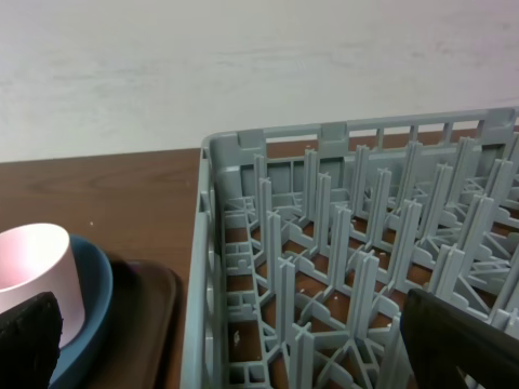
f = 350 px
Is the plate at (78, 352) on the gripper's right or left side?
Left.
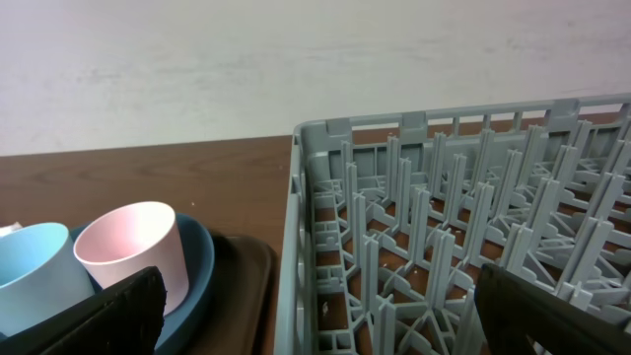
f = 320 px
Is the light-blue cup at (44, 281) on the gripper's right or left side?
Left.
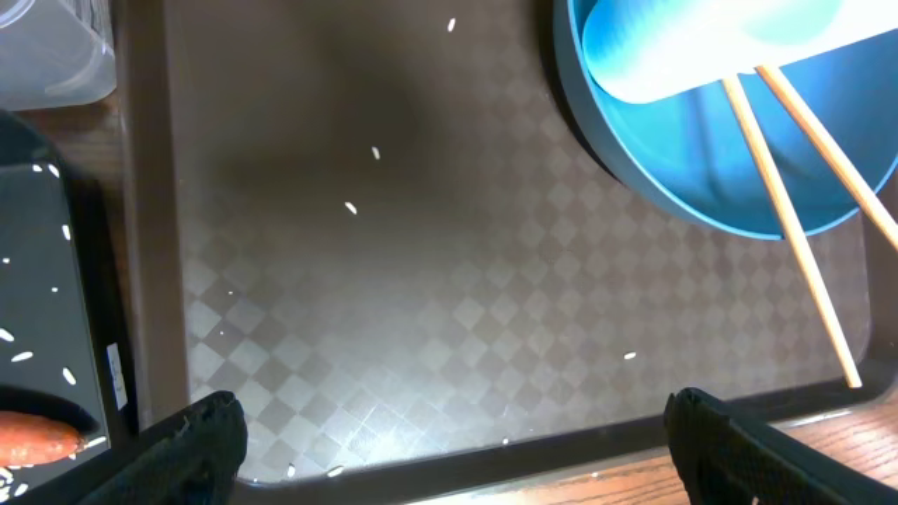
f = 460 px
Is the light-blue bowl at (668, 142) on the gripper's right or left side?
Right.
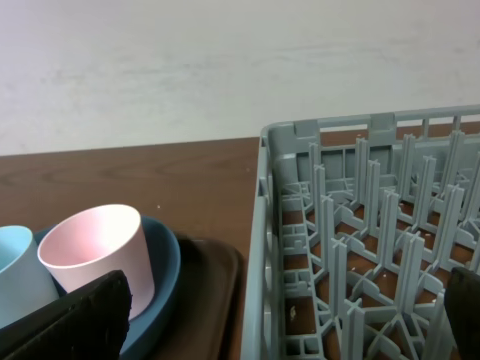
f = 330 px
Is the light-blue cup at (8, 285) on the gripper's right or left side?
Left.
